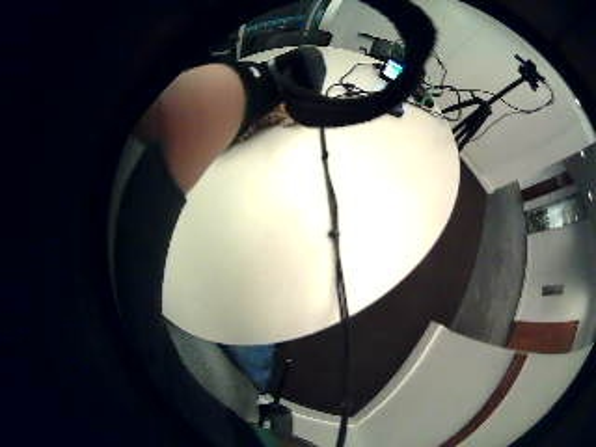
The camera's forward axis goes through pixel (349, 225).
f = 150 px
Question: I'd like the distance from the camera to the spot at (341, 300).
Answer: 0.175 m.

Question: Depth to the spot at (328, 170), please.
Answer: 0.217 m.

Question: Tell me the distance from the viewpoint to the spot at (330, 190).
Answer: 0.208 m.

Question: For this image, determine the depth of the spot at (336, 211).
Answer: 0.201 m.

